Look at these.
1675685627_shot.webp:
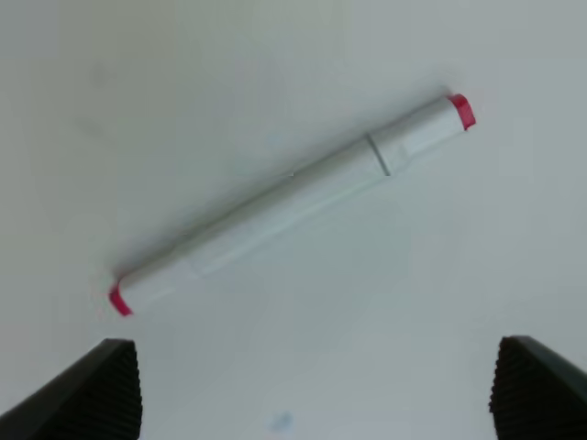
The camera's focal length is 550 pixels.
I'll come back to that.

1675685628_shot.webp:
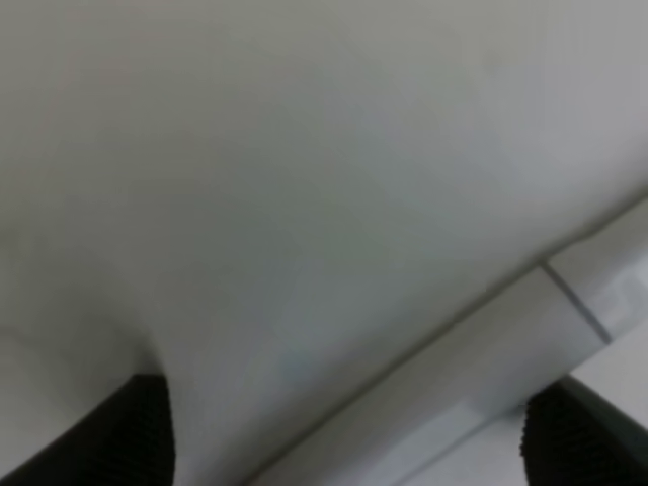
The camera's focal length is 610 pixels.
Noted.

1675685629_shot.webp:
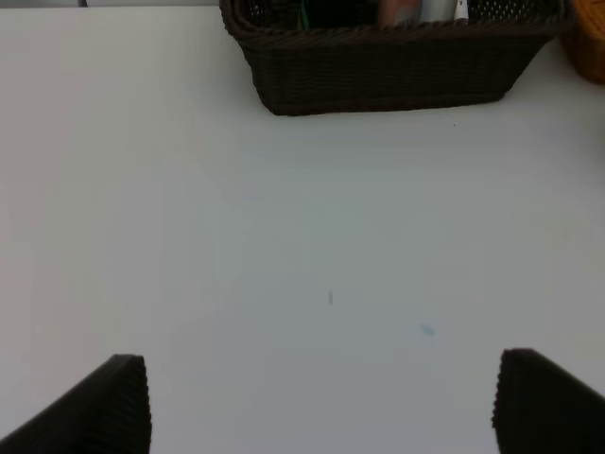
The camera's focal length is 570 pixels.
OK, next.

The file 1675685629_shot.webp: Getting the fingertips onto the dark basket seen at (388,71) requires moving 7 centimetres right, 1 centimetre up and 40 centimetres forward.
